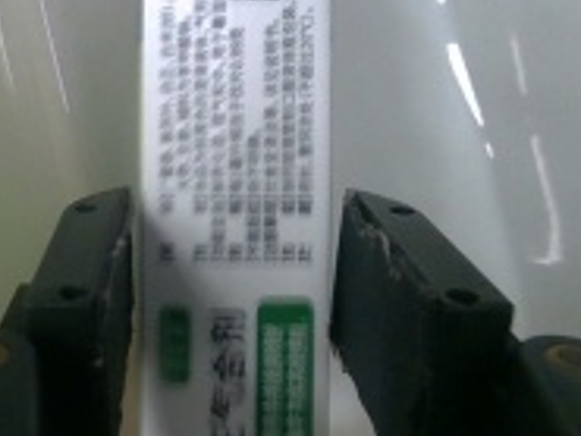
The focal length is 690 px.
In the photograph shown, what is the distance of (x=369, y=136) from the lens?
19.7cm

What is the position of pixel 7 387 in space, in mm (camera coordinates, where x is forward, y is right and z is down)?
(63, -27, 17)

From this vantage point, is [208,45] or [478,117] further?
[478,117]

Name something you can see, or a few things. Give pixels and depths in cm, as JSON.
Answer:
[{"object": "carton", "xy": [237, 76], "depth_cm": 8.6}]

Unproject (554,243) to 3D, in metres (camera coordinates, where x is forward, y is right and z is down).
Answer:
(0.202, 0.070, 0.007)

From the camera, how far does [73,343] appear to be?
72 mm

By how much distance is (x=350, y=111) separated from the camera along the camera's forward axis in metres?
0.197

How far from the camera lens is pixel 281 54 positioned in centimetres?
8.6

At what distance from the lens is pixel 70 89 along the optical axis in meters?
0.191

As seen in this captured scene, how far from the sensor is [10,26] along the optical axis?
7.40 inches

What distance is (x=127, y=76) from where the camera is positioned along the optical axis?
0.630 feet

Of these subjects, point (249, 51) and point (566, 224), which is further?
point (566, 224)

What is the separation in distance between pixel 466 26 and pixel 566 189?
0.052 meters

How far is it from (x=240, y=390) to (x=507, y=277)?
0.132 m

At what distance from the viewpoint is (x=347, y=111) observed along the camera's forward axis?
19.7cm

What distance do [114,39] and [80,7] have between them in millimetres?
14
